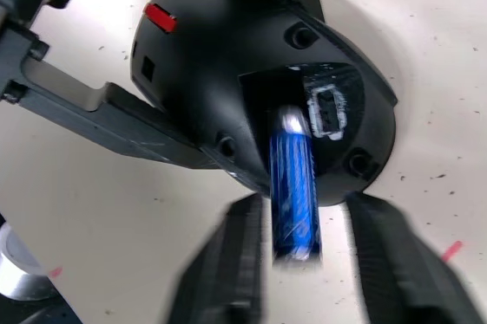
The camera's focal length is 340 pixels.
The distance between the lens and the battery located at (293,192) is 0.09 m.
